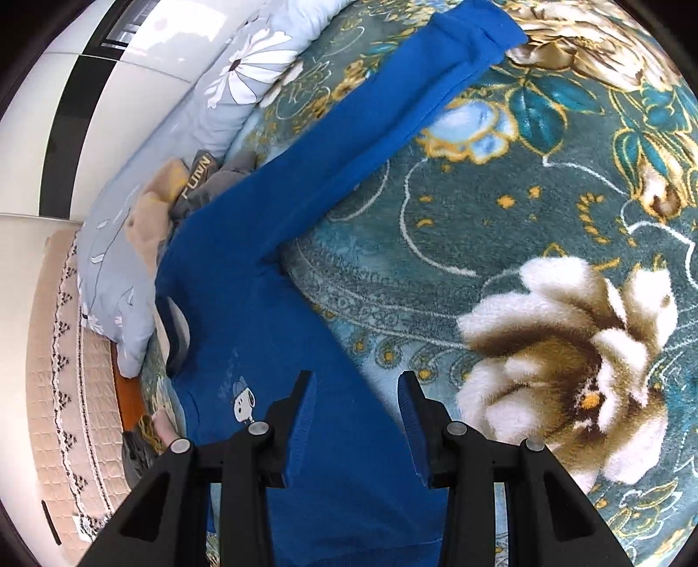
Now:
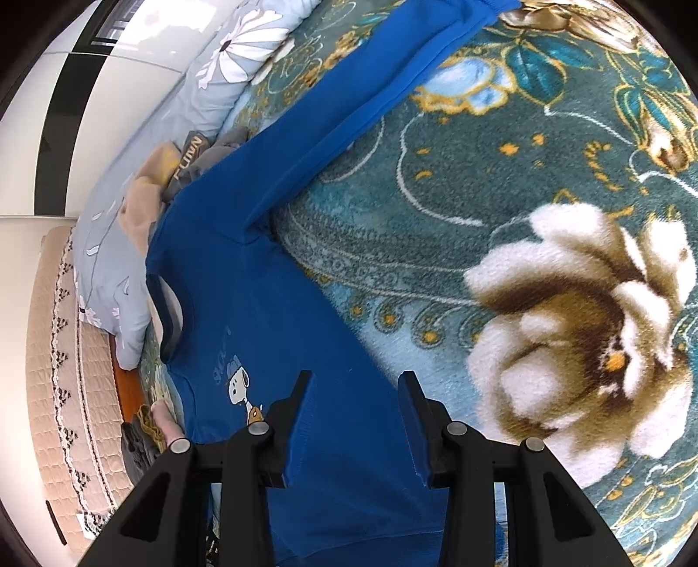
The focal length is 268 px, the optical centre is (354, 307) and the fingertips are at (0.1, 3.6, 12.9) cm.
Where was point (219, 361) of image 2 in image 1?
[225, 380]
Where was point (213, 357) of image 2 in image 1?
[219, 375]
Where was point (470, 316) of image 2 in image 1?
[461, 358]
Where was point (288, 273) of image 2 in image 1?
[295, 305]
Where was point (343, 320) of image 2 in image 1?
[346, 354]
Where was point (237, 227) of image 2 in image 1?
[246, 259]
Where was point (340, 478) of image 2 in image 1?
[341, 493]
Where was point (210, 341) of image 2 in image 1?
[217, 361]
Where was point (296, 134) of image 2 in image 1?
[305, 170]
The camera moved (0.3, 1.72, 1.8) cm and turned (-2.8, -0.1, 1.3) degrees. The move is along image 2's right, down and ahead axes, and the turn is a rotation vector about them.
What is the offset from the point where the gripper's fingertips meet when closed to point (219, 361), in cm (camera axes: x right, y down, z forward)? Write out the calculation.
In image 1: (225, 380)
Lens distortion: large, but it mostly cancels out here
Corrected for the turn = (225, 380) rotated by (2.8, 0.1, -1.3) degrees = (229, 369)
Disparity in x = 229 - 219 = 10 px
Pixels from centre = 229 - 354 = -125 px
Depth = (focal length · move right - pixels from centre · move ahead) / disparity = (268 · 0.3 - (-125) · 1.8) / 10 = (80.4 - (-225)) / 10 = 305.4 / 10 = 30.5 cm
Right of the camera ≈ -17.2 cm
Down from the camera ≈ 6.9 cm
From the fingertips = (right, down, depth) - fingertips = (-17.2, 6.9, 30.5) - (0.1, 3.6, 12.9) = (-17.3, 3.3, 17.6) cm
Would the fingertips close on that exact spot? no
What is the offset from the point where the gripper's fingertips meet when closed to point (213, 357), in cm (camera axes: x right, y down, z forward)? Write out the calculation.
In image 1: (219, 375)
Lens distortion: large, but it mostly cancels out here
Corrected for the turn = (219, 375) rotated by (2.8, 0.1, -1.3) degrees = (223, 364)
Disparity in x = 223 - 213 = 10 px
Pixels from centre = 223 - 354 = -131 px
Depth = (focal length · move right - pixels from centre · move ahead) / disparity = (268 · 0.3 - (-131) · 1.8) / 10 = (80.4 - (-235.8)) / 10 = 316.2 / 10 = 31.6 cm
Right of the camera ≈ -18.7 cm
Down from the camera ≈ 6.6 cm
From the fingertips = (right, down, depth) - fingertips = (-18.7, 6.6, 31.6) - (0.1, 3.6, 12.9) = (-18.8, 3.0, 18.7) cm
Would the fingertips close on that exact spot? no
